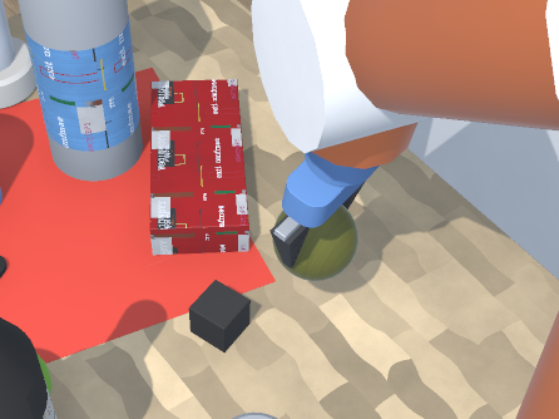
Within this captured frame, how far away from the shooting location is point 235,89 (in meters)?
0.90

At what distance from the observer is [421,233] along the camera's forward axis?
832 millimetres

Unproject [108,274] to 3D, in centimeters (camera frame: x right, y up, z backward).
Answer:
(-14.9, -5.6, -78.8)

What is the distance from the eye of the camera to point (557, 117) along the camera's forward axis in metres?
0.33

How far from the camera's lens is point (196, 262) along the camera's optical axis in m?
0.80

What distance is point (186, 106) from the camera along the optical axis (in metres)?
0.88

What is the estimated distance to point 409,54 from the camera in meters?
0.40

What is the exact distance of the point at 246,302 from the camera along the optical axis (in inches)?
28.77

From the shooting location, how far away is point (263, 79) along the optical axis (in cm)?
56.2

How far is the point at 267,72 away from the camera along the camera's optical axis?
0.55 meters
